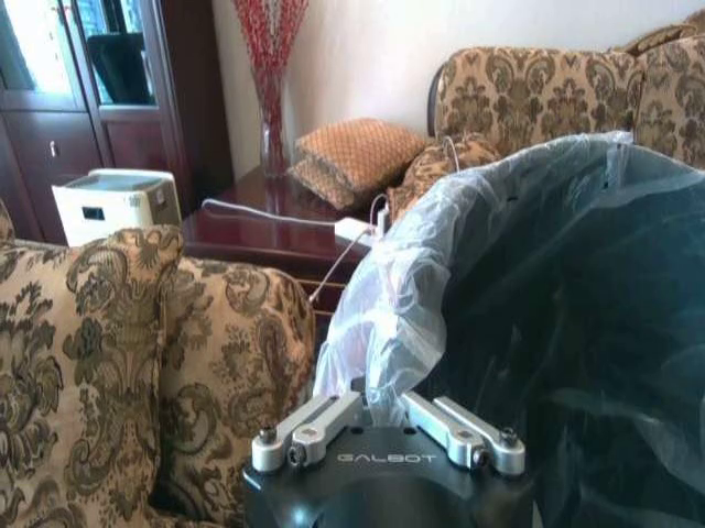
- Determine whether the surface at (170, 109) is positioned at a distance of less than 2.4 ft from the camera. Yes or no?
- No
- Depth of the surface at (76, 64) from the viewer? Give it in feet. A rough figure will do.
- 5 ft
- Looking at this photo, is the surface at (300, 131) farther from the camera than the surface at (162, 256)? Yes or no?
- Yes
- Find the depth of the surface at (65, 125). Give it in feet. A rough figure will do.
- 6 ft
- Distance from camera to the surface at (243, 157): does it exceed 14 ft? Yes or no?
- No
